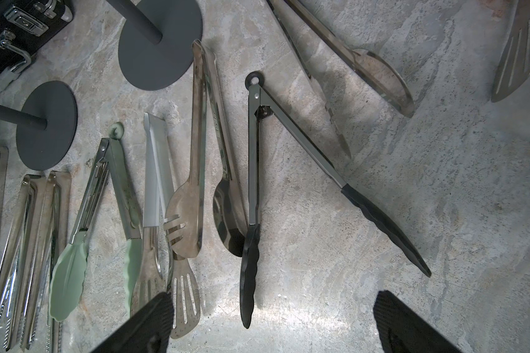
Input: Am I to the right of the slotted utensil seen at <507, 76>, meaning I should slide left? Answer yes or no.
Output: no
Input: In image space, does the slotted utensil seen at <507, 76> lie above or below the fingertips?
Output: above
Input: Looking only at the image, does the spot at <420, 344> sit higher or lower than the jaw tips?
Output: lower
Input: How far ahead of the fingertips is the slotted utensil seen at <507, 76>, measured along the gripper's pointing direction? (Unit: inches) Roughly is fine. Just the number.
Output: 5
